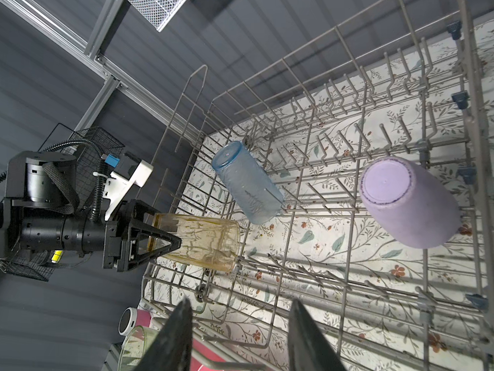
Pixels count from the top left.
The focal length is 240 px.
Question: Should a hand pushing the lavender cup toward the gripper rest on its right side, camera's view?
Answer: yes

Question: To set a cup down right next to the lavender cup, which side of the image should it go on, right or left?
Answer: right

Question: If air were blown at the dish rack at pixel 451,348 from the photo's middle outward, which way would the dish rack at pixel 451,348 be pushed, left or right?
Answer: right

